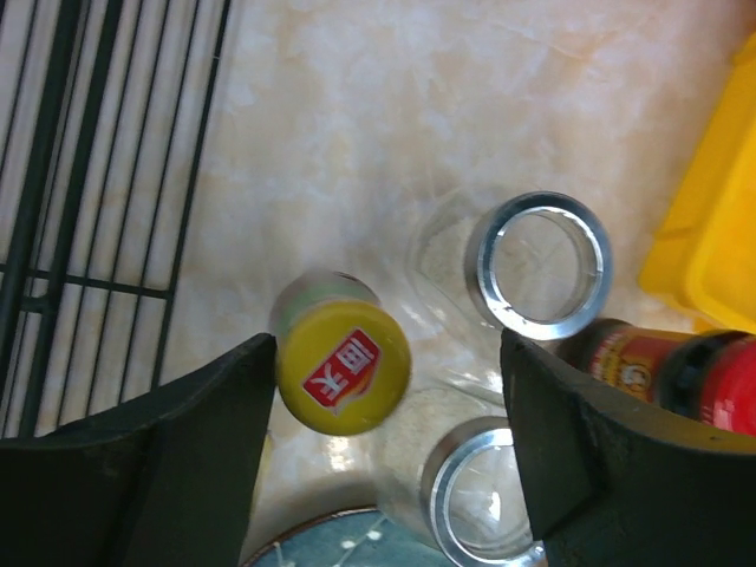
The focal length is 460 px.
If the red-lidded jar seen at (699, 377) were shoved to the left across the picture, would it head toward the edge or the middle? -> the middle
If a right-to-left scan line sweeps across the photo, does it pass the gripper after or before the red-lidded jar seen at (699, 377)? -> after
Which side of the photo is the yellow tray seen at (699, 268) on, right or left? -> right
